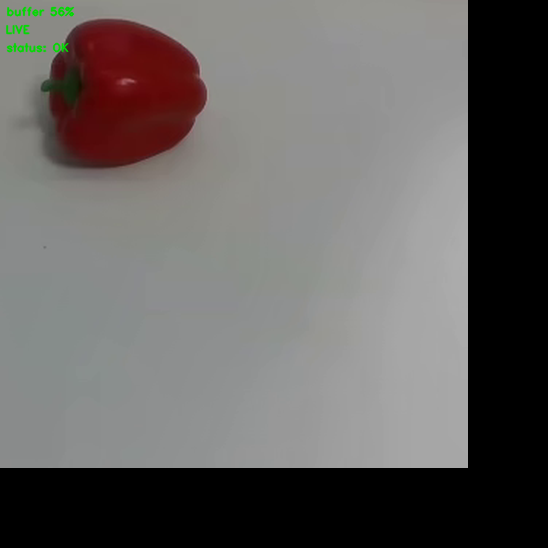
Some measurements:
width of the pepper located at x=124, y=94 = 4 inches
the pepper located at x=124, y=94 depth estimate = 19 inches
